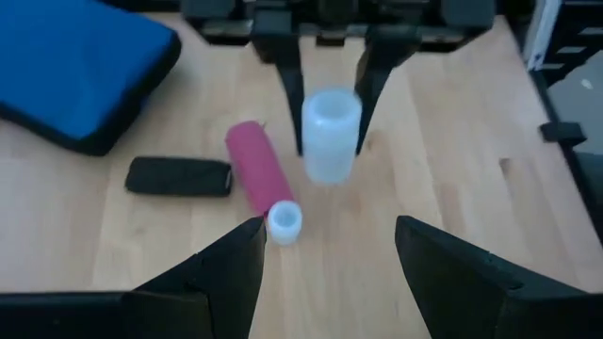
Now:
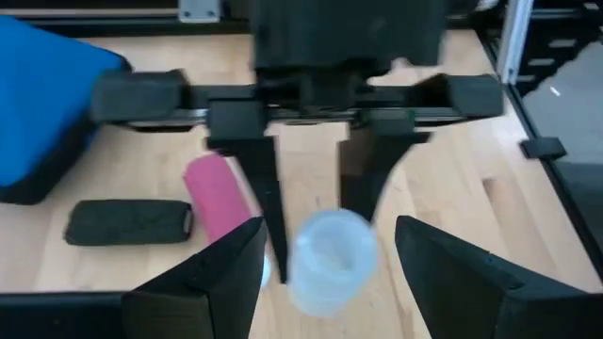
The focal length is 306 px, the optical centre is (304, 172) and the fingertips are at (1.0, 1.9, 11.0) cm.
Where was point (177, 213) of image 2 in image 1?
[220, 170]
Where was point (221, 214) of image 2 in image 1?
[257, 176]
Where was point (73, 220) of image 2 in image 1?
[130, 172]
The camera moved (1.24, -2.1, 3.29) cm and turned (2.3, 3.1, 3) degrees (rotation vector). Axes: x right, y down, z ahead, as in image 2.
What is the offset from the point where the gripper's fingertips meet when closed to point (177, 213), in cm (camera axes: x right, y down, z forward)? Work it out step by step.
In image 1: (220, 170)
Lens distortion: small
With the camera's turn undone = (220, 170) rotated by (-2.3, -3.1, -3) degrees = (202, 187)
Disparity in y = 187 - 213 = -26 px
Pixels from centre = 187 - 172 = 15 px
Depth = (focal length * move down - pixels from centre * move ahead) / disparity = (306 * (-2.1) - 15 * 3.29) / (-26) = (-642.6 - 49.35) / (-26) = -691.95 / (-26) = 26.6 cm
Right of the camera = (x - centre x) * depth / focal length = (177 - 304) * 26.6 / 306 = -11.0 cm
Down from the camera = (y - centre y) * depth / focal length = (213 - 172) * 26.6 / 306 = 3.6 cm
From the fingertips = (right, down, depth) - fingertips = (-11.0, 3.6, 26.6) - (1.0, 1.9, 11.0) = (-12.0, 1.7, 15.6) cm
Between the fingers? no
